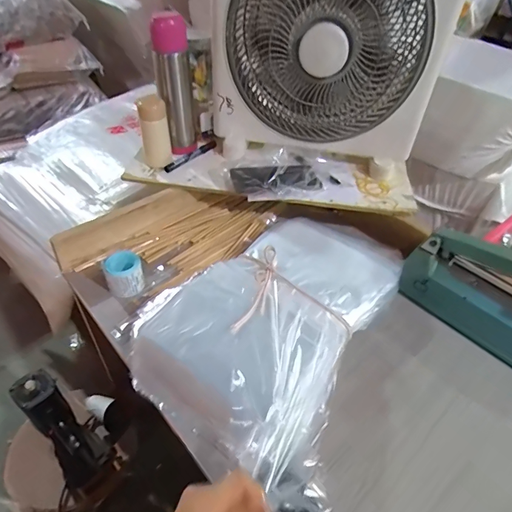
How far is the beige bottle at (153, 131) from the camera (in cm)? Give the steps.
Edges: (149, 94), (160, 168)
True span ≈ 13.9 cm
Span in the image = √((160 − 149)² + (168 − 94)²) = 75 px
Focal length ≈ 380 px
Depth = focal length × true span / span in the image = 380 × 13.9 / 75 = 70.4 cm
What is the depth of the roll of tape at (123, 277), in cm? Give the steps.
Edges: (123, 250), (123, 298)
True span ≈ 7.6 cm
Span in the image = 298 − 250 = 48 px
Depth = focal length × true span / span in the image = 380 × 7.6 / 48 = 60.2 cm
